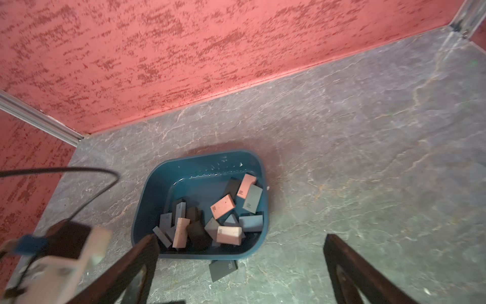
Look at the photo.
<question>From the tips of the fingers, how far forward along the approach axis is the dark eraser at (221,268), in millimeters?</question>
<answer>roughly 107 mm</answer>
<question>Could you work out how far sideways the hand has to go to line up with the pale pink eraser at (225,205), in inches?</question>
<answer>1.1 in left</answer>
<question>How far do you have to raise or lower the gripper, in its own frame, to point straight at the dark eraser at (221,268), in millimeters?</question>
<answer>203 mm down</answer>
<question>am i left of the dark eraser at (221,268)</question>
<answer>no</answer>
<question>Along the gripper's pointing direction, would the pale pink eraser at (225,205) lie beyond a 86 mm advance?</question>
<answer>yes</answer>
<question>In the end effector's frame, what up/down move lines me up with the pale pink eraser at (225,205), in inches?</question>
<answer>5.6 in down</answer>
